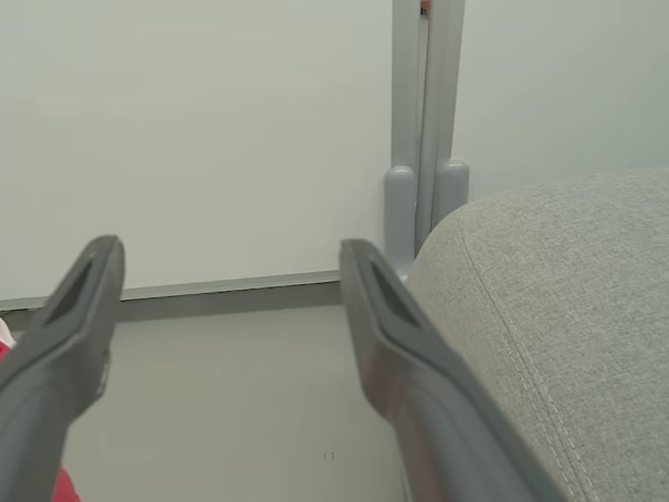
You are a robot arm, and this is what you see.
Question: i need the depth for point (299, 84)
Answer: 65.5 cm

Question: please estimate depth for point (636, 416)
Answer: 27.9 cm

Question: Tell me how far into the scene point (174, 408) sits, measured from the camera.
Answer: 69.5 cm

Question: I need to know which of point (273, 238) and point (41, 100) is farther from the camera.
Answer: point (273, 238)

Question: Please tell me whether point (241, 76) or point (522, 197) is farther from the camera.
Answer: point (241, 76)

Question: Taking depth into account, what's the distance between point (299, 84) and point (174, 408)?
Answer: 44.3 cm

